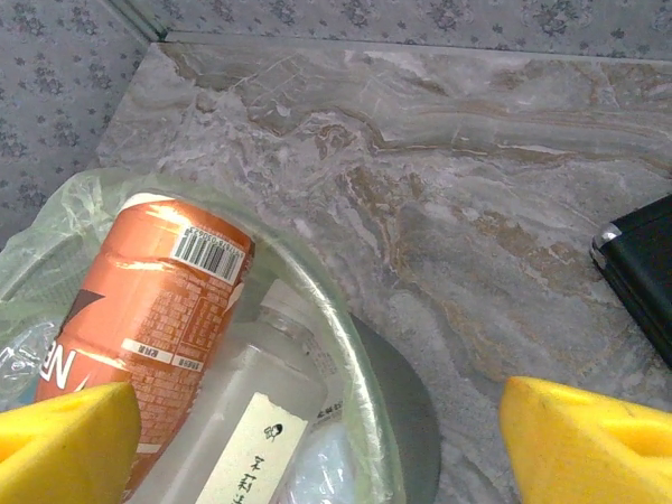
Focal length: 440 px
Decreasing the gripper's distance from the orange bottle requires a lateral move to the left.
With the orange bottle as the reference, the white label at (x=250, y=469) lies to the right in the picture.
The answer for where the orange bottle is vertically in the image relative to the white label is up.
